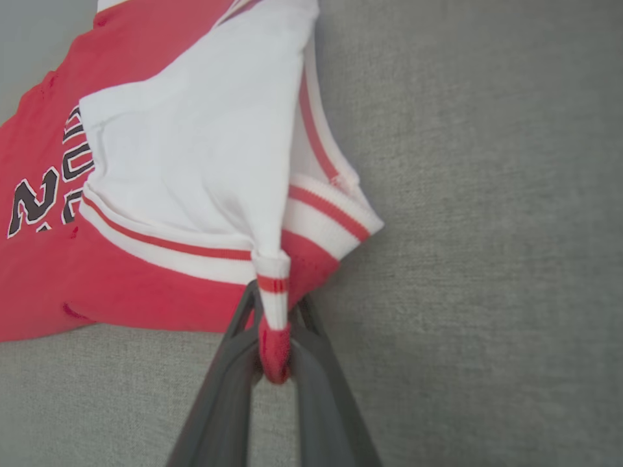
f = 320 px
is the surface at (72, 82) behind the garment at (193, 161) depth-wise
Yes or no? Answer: yes
